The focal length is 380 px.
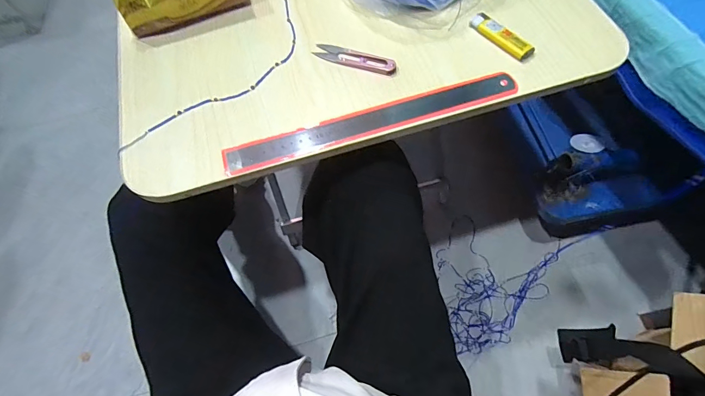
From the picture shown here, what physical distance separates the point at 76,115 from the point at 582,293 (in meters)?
1.35

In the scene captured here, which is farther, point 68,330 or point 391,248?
point 68,330

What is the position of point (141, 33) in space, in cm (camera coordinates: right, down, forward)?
(-26.8, -20.9, 47.7)

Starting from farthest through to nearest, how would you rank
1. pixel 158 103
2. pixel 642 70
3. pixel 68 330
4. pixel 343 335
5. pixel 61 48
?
pixel 61 48 > pixel 68 330 > pixel 642 70 > pixel 343 335 > pixel 158 103

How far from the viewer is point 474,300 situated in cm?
79.5

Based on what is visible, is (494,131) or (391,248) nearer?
(391,248)

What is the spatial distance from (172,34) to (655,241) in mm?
992

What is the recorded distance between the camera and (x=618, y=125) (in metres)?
0.77

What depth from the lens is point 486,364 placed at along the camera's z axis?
0.74 m

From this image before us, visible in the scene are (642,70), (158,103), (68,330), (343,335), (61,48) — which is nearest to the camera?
(158,103)

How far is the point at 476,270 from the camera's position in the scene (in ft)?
2.70

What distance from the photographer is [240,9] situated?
49.7 cm

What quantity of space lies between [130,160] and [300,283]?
1.626ft

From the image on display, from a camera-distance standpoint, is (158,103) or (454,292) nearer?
(158,103)

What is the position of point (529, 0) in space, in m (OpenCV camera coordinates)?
(0.226, -0.253, 0.480)

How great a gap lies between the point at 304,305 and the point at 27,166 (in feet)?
2.73

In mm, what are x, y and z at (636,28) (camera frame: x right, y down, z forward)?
(404, -241, 535)

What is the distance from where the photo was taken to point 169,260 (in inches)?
19.77

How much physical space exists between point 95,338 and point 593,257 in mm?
1083

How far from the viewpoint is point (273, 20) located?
484 millimetres

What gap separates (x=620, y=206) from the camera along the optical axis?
692 millimetres

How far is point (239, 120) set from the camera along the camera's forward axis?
41.8cm
